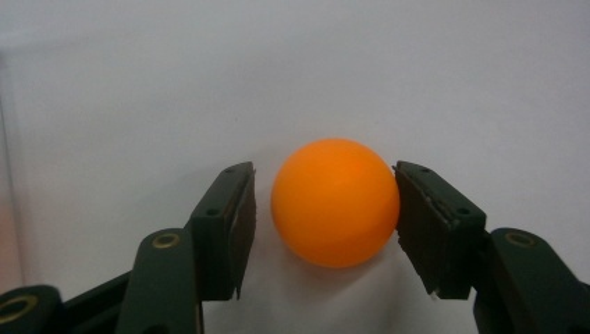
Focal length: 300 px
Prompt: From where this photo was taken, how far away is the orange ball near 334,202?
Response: About 7.3cm

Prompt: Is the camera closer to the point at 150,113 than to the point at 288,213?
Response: No

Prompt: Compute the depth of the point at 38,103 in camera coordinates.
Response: About 12.7cm

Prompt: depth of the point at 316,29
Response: About 16.0cm

